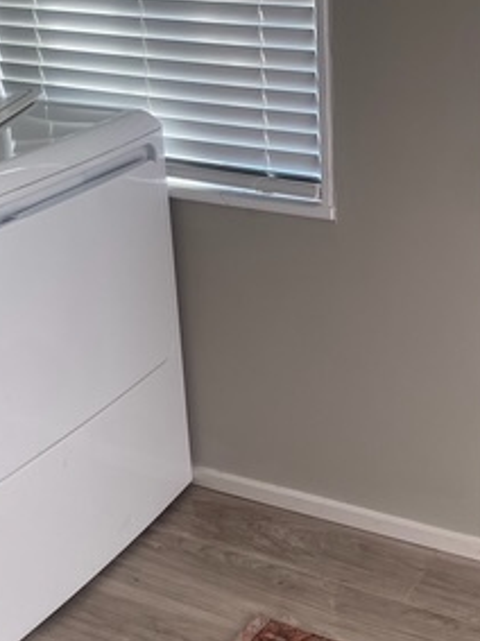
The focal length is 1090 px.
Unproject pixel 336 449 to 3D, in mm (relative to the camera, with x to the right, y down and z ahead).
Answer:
(223, 292, 2539)

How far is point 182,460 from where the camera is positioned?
8.88ft

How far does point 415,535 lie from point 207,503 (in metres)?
0.53

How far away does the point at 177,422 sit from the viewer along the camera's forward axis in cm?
265

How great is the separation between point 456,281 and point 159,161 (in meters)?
0.71

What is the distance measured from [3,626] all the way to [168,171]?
100cm

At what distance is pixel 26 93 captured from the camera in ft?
8.02

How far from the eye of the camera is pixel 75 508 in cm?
235

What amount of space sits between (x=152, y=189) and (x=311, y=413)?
0.63 m

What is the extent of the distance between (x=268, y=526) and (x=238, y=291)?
0.56 metres

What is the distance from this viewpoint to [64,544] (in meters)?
2.34

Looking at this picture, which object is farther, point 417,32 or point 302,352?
point 302,352

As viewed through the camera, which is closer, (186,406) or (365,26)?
(365,26)

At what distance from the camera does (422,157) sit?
7.08 feet

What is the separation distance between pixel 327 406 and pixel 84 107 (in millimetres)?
868

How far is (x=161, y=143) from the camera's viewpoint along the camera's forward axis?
242 cm

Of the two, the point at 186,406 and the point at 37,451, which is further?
the point at 186,406

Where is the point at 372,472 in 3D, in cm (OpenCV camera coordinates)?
(30, 34, 251)

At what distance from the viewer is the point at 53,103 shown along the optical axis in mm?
2514

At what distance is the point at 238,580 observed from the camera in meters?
2.45

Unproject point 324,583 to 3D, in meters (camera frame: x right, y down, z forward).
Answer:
(0.19, 0.56, 2.42)
